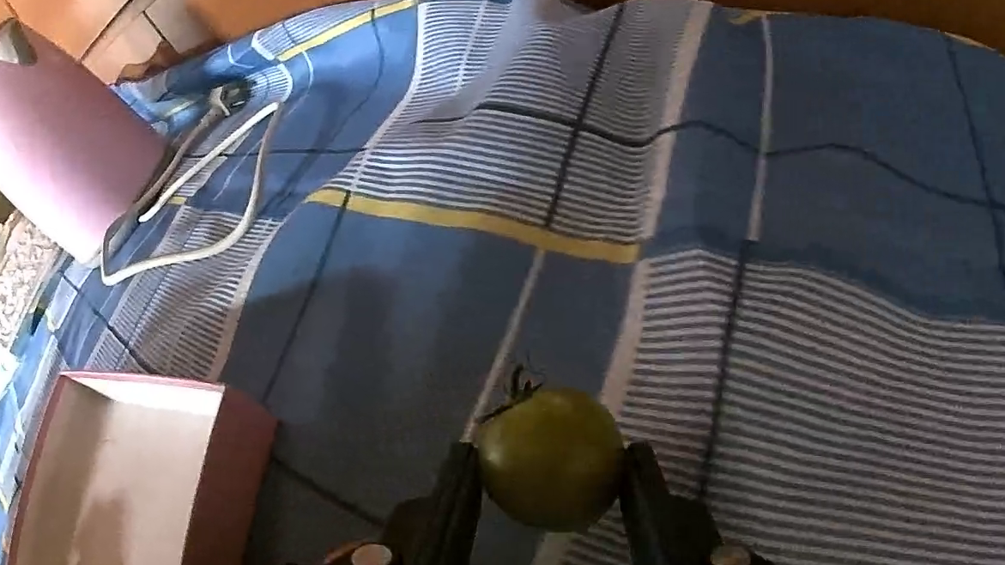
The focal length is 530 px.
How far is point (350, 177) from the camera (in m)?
0.217
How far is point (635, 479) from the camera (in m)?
0.103
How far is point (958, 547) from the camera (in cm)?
9.4
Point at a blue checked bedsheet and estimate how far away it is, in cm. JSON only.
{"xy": [862, 251], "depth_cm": 13.6}
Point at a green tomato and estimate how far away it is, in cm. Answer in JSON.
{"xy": [550, 470], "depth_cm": 10.6}
